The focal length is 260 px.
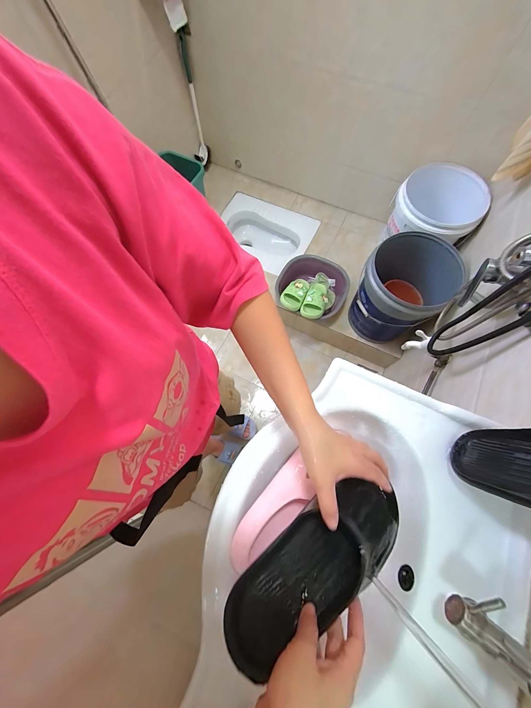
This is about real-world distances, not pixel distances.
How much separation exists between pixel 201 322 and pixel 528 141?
38.01 inches

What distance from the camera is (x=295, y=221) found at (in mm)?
1421

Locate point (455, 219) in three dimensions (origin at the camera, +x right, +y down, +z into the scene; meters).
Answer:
(0.769, -0.545, 1.038)

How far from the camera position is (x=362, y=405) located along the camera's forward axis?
0.42 m

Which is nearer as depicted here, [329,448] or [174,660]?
[329,448]

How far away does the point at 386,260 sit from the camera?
1.07 meters

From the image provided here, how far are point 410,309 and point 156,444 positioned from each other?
33.58 inches

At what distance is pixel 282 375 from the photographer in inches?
11.86

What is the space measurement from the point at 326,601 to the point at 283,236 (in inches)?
59.29

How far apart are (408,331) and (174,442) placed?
3.183 ft

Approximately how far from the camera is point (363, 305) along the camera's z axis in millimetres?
1006

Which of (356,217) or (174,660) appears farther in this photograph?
(356,217)

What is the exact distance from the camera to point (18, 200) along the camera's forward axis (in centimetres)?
12.7

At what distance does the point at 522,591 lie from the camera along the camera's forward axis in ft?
1.04

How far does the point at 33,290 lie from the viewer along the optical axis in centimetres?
13.4

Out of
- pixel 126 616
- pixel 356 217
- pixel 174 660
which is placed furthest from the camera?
pixel 356 217

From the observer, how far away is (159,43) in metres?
0.99

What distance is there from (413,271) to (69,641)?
1396mm

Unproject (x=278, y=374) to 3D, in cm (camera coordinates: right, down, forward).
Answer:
(1.5, 2.4, 30.3)

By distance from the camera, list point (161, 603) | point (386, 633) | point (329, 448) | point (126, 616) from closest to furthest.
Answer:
1. point (329, 448)
2. point (386, 633)
3. point (126, 616)
4. point (161, 603)

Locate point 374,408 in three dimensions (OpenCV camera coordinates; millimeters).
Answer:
(178, 88, 418)

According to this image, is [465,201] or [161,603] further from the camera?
[465,201]

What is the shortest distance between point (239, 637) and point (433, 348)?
686mm
